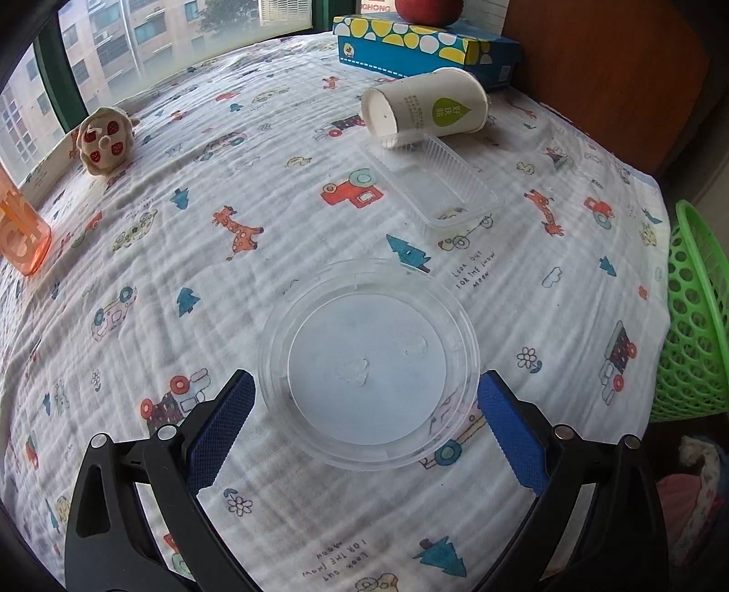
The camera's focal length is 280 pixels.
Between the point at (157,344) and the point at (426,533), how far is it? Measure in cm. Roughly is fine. 17
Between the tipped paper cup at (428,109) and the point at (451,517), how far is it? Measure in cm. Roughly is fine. 24
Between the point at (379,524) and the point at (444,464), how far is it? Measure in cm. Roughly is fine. 4
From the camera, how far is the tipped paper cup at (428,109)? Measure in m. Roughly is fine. 0.17
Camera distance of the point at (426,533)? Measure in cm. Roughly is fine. 9
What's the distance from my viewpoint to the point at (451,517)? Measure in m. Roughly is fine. 0.09
